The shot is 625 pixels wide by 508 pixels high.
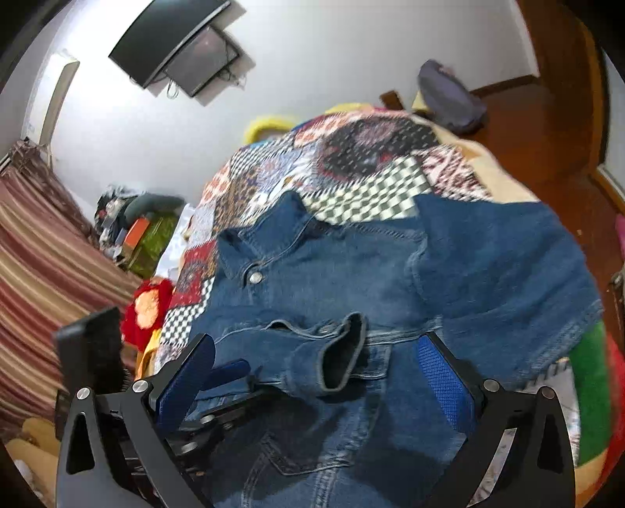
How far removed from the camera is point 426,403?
0.153 m

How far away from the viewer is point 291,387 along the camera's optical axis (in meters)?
0.183

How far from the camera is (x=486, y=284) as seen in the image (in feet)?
0.528

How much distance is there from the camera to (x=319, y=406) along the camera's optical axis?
0.213 meters

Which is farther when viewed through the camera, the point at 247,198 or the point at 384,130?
the point at 247,198

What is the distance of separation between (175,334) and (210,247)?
0.267 m

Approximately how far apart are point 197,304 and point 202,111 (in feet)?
4.315

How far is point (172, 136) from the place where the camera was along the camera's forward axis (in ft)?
4.156

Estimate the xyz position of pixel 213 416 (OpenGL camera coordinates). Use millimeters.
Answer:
(-69, -104, -128)

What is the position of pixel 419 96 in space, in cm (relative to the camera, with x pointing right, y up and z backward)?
(64.0, 101.9, -109.8)

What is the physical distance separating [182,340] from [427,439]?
22.97 inches

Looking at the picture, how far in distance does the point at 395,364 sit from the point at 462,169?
0.261 m

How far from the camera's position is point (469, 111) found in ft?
2.985

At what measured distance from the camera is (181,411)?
69 mm

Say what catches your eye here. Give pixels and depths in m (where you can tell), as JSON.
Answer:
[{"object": "jacket", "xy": [469, 254], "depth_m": 0.173}, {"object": "bedspread", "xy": [352, 172], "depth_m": 0.413}, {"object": "striped curtain", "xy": [39, 254]}]

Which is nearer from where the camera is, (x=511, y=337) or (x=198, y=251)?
(x=511, y=337)

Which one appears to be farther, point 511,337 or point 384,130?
point 384,130

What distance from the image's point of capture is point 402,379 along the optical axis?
0.187 metres
